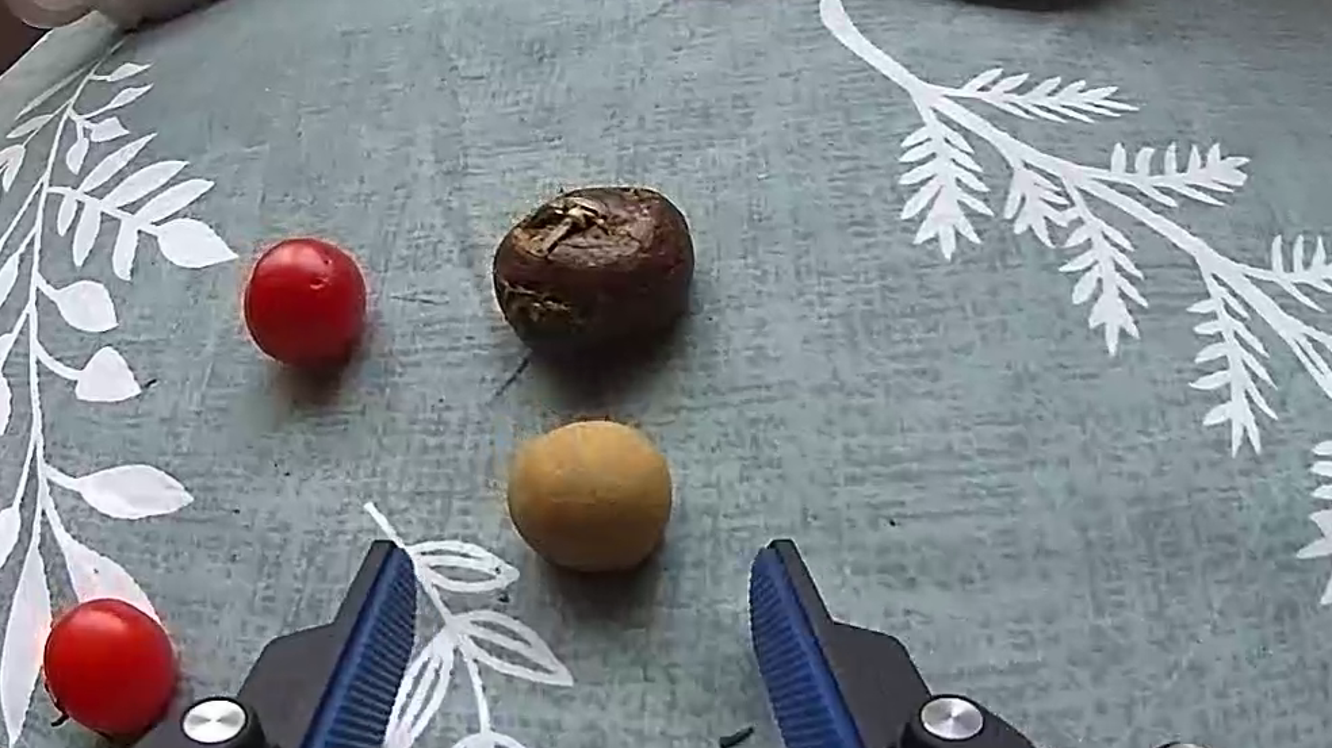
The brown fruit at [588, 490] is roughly 1.1 inches across.
